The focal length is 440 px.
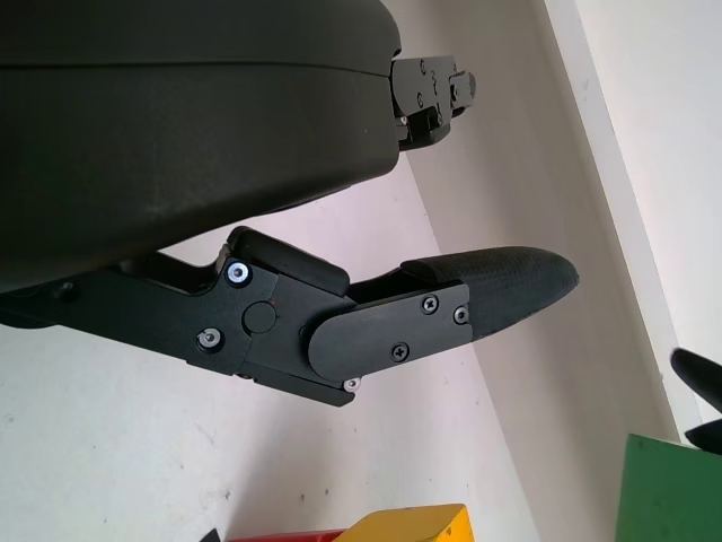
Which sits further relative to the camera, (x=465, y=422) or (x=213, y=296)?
(x=465, y=422)

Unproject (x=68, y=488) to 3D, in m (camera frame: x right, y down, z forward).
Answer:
(-0.093, 0.071, 0.140)

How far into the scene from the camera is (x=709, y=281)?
47.0 cm

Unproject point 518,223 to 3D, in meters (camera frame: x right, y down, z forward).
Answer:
(0.187, -0.052, 0.521)

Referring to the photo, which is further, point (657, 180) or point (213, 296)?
point (657, 180)

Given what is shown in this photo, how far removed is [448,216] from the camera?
543 mm

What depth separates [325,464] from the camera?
248 mm

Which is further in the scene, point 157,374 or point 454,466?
point 454,466

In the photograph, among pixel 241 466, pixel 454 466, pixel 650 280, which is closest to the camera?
pixel 241 466

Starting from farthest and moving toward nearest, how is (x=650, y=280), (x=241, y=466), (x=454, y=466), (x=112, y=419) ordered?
(x=650, y=280) → (x=454, y=466) → (x=241, y=466) → (x=112, y=419)

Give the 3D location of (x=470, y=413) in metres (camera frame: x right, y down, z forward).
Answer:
(0.113, 0.149, 0.447)

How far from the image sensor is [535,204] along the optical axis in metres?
0.508

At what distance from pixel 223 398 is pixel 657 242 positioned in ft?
1.567

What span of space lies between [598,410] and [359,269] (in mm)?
378

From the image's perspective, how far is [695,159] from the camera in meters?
0.452

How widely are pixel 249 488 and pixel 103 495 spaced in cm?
6.9

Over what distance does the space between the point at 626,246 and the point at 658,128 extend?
0.413ft

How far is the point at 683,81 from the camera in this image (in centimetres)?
44.2

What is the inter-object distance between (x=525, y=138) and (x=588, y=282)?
0.588 ft

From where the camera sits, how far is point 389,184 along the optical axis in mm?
467

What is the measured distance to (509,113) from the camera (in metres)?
0.498

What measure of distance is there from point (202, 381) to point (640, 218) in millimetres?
455

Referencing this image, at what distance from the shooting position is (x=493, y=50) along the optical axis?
0.490 meters
